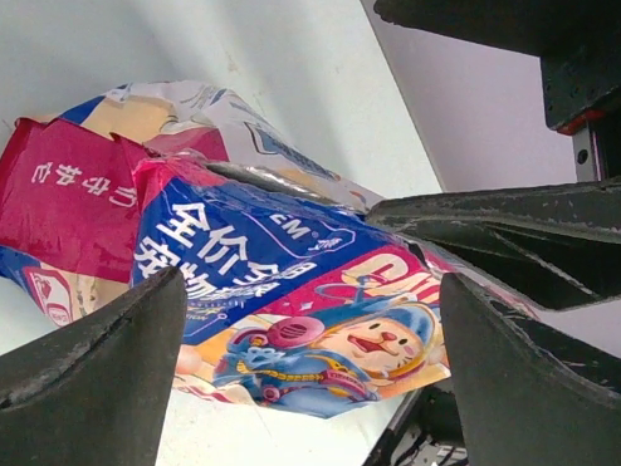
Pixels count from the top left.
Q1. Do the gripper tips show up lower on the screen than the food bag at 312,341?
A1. No.

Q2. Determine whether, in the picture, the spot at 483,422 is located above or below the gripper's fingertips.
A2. Below.

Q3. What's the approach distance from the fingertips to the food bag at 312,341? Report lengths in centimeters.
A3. Approximately 7 cm.

